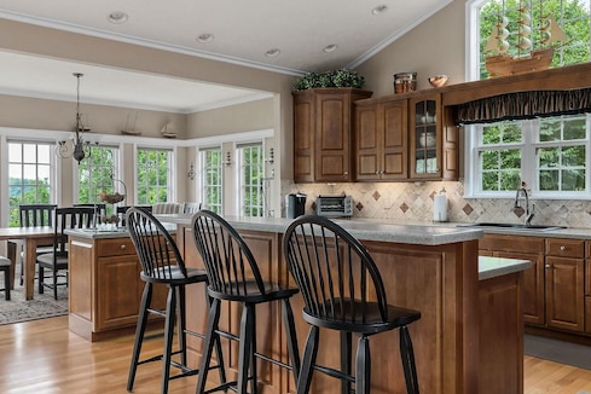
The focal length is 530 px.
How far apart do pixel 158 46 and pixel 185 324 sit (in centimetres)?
304

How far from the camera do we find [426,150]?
539 centimetres

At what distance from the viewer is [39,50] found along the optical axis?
4604 mm

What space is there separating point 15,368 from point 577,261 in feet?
13.6

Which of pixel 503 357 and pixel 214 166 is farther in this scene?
pixel 214 166

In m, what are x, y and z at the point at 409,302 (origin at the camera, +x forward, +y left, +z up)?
(2.27, -0.49, -0.45)

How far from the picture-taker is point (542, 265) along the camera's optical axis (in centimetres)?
414

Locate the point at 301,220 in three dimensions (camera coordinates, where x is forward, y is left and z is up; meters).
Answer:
(2.10, -0.02, -0.09)

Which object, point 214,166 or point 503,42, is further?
point 214,166

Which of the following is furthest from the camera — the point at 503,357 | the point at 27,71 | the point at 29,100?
the point at 29,100

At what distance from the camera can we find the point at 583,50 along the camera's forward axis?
15.4 ft

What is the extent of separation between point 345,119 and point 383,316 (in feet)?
14.0

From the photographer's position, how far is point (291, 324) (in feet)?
8.65

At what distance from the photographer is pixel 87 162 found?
27.9 ft

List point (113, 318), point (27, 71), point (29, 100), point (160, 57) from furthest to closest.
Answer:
point (29, 100), point (27, 71), point (160, 57), point (113, 318)

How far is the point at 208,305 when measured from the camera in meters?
3.31

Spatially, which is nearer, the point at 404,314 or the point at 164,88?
the point at 404,314

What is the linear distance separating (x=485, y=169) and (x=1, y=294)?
566cm

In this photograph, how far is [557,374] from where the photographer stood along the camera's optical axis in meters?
3.67

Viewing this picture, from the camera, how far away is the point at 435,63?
224 inches

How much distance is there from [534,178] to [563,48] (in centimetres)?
121

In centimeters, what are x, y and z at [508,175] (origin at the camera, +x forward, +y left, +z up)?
(517, -208, 21)

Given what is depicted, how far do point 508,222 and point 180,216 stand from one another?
3.17m
